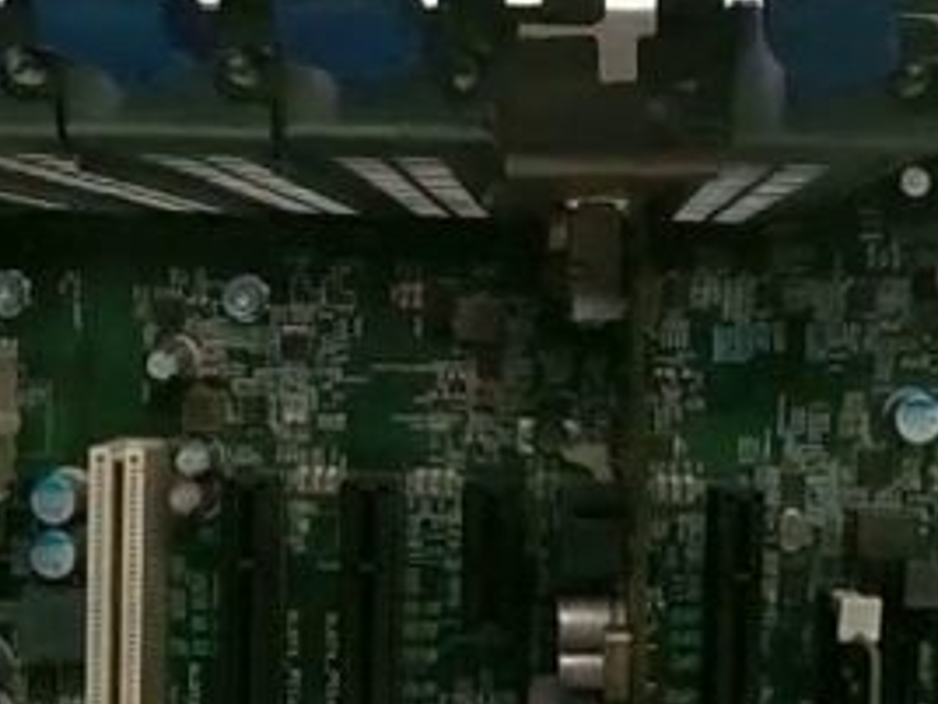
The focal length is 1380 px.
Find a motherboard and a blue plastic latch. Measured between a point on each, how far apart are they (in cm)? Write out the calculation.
Motherboard: pixel (936, 530), depth ≈ 23.4 cm
Blue plastic latch: pixel (358, 33), depth ≈ 11.7 cm
Difference in the image plane ≈ 10.1 cm
Depth difference = 23.4 - 11.7 = 11.7 cm
Total distance = √(difference in the image plane² + depth difference²) = √(10.1² + 11.7²) = 15.5 cm
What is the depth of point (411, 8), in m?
0.116
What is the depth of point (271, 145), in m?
0.134
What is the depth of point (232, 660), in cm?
23.7
